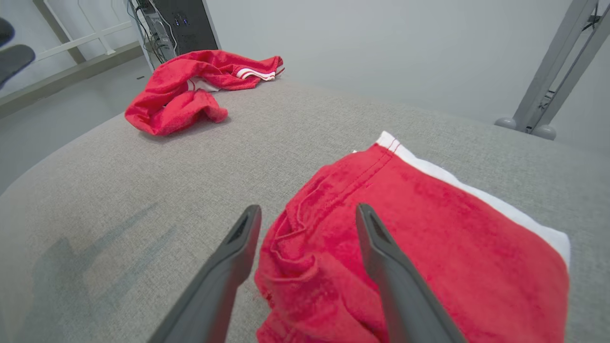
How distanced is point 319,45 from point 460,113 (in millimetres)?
393

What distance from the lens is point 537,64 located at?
15.58 inches

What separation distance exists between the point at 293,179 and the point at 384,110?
0.608 ft

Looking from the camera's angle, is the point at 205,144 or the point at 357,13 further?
the point at 357,13

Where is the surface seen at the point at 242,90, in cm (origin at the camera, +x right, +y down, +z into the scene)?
(-10.9, -14.2, 41.5)

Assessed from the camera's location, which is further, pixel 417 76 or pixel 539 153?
pixel 417 76

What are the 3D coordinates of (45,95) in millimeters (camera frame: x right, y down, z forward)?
(-1585, -462, 1375)

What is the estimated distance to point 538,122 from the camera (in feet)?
1.470

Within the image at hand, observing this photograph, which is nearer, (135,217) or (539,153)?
(135,217)

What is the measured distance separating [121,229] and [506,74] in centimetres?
63.2

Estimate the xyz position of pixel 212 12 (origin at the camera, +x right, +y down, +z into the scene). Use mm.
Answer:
(-323, -560, 822)

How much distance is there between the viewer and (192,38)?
4.499 ft

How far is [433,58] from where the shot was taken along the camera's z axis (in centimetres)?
49.3

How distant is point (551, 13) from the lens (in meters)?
0.347

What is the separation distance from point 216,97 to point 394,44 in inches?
15.93

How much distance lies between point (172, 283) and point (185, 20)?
5.222ft

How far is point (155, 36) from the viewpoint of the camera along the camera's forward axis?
1.336 m

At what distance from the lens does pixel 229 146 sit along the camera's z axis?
27.6cm

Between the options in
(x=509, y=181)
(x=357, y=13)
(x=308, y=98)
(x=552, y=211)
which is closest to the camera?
(x=552, y=211)

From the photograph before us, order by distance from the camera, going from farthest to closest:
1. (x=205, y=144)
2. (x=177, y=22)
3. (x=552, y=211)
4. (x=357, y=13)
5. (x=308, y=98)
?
(x=177, y=22) > (x=357, y=13) > (x=308, y=98) > (x=205, y=144) > (x=552, y=211)

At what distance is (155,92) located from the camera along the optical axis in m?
0.335

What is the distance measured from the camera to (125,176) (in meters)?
0.258
